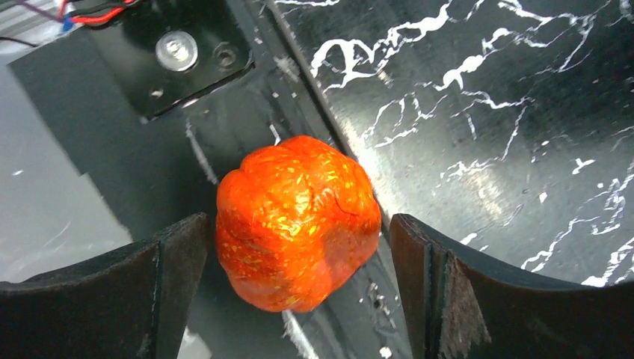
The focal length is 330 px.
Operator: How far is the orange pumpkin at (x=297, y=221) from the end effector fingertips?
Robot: Approximately 2.5 centimetres.
